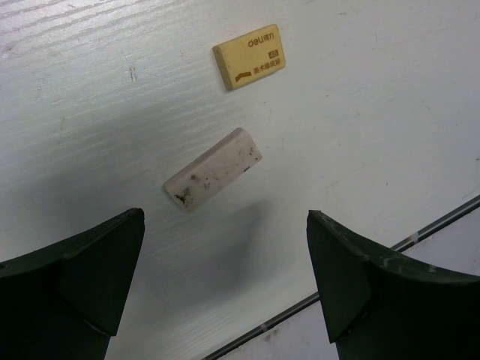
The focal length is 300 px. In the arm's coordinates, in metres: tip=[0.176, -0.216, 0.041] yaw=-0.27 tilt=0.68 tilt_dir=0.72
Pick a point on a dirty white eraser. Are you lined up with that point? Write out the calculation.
Dirty white eraser: at (213, 168)
Spot straight below the gripper: (210, 201)
Gap right in the picture ≈ 0.002 m
Gap up in the picture ≈ 0.019 m
Picture right, in the arm's axes = (cos(yaw), sin(yaw)) = (cos(-0.27), sin(-0.27)) = (0.964, -0.267)
Picture up, in the arm's axes = (-sin(yaw), cos(yaw)) = (0.267, 0.964)
Move = gap right × picture right + gap up × picture up = 0.002 × (0.964, -0.267) + 0.019 × (0.267, 0.964) = (0.007, 0.018) m
Goal = tip + move = (0.176, -0.216) + (0.007, 0.018) = (0.183, -0.198) m
Distance to move = √(0.007² + 0.018²) = 0.019 m
Lined up (within 0.02 m)? 0.019 < 0.02, so yes
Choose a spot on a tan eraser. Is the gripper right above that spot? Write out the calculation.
Tan eraser: at (249, 67)
Spot straight below the gripper: (210, 201)
Gap right in the picture ≈ 0.021 m
Gap up in the picture ≈ 0.071 m
Picture right, in the arm's axes = (cos(yaw), sin(yaw)) = (cos(-0.27), sin(-0.27)) = (0.964, -0.267)
Picture up, in the arm's axes = (-sin(yaw), cos(yaw)) = (0.267, 0.964)
Move = gap right × picture right + gap up × picture up = 0.021 × (0.964, -0.267) + 0.071 × (0.267, 0.964) = (0.039, 0.063) m
Goal = tip + move = (0.176, -0.216) + (0.039, 0.063) = (0.215, -0.153) m
Distance to move = √(0.039² + 0.063²) = 0.074 m
Lined up (within 0.02 m)? 0.074 ≥ 0.02, so no
